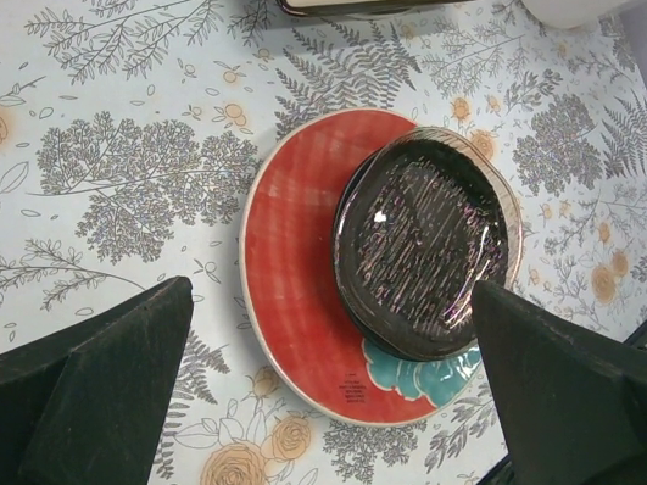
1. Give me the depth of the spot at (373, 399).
around 31.0 cm
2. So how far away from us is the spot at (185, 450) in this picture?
around 27.4 cm
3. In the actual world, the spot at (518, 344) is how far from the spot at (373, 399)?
around 21.3 cm
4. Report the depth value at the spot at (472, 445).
around 37.2 cm
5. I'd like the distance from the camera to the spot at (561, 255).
around 45.8 cm
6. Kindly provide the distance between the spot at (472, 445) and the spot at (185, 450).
around 22.2 cm
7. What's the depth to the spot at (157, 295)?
around 12.6 cm
